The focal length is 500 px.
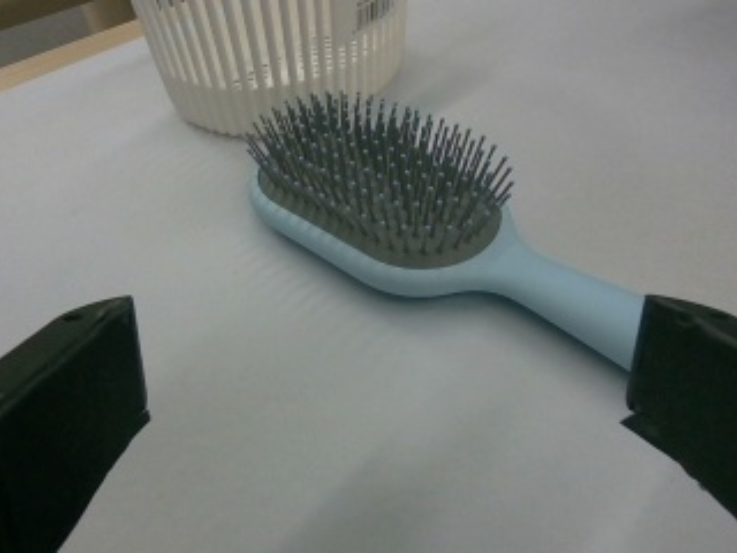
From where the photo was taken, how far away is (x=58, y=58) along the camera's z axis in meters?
0.400

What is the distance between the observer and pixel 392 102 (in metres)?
0.293

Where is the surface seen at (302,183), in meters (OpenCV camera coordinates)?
(-0.027, -0.038, 0.204)

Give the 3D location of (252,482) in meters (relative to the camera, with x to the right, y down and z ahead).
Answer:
(-0.035, 0.063, 0.150)

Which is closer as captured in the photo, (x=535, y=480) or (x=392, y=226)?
(x=535, y=480)

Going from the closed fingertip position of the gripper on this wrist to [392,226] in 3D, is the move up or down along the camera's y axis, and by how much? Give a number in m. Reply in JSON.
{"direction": "up", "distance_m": 0.026}

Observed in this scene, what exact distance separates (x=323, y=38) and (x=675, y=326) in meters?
0.204

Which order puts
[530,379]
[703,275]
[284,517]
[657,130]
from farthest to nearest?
[657,130] > [703,275] > [530,379] > [284,517]

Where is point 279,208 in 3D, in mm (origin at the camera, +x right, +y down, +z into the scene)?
(-37, -28, 208)

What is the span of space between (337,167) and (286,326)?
0.068 m

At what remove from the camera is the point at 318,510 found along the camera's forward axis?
0.144 metres

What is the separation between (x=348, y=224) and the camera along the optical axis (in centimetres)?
19.1

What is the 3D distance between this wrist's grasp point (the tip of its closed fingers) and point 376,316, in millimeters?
77

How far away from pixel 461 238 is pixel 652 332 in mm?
104

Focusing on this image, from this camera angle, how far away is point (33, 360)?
0.215ft

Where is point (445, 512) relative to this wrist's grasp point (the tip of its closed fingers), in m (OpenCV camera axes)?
(0.018, 0.060, 0.030)

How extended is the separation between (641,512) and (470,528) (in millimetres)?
48

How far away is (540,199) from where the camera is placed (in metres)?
0.234

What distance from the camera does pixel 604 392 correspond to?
0.551 feet

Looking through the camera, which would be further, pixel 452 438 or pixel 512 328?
pixel 512 328

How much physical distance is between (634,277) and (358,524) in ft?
0.463

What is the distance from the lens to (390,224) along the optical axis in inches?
7.28

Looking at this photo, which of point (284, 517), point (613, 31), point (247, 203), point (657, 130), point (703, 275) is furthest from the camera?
point (613, 31)

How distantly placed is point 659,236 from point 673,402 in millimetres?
162

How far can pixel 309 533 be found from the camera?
0.140 meters

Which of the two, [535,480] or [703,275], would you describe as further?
[703,275]

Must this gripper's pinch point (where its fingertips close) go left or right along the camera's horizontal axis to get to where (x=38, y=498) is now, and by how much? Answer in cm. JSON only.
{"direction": "left", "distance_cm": 4.5}
